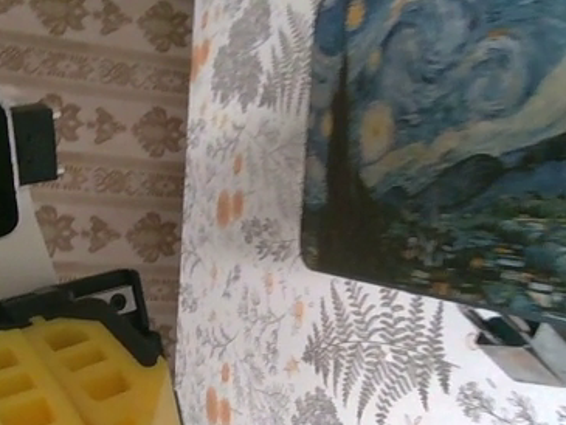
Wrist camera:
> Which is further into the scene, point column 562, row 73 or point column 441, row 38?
point column 441, row 38
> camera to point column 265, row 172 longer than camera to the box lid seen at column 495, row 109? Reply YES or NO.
YES.
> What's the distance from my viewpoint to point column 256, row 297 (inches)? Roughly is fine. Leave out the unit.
21
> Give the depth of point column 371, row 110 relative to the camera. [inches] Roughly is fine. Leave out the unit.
10
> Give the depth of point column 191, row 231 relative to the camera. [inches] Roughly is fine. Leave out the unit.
28
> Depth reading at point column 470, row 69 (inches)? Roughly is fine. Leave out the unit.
8
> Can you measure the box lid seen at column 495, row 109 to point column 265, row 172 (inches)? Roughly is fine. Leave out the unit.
14
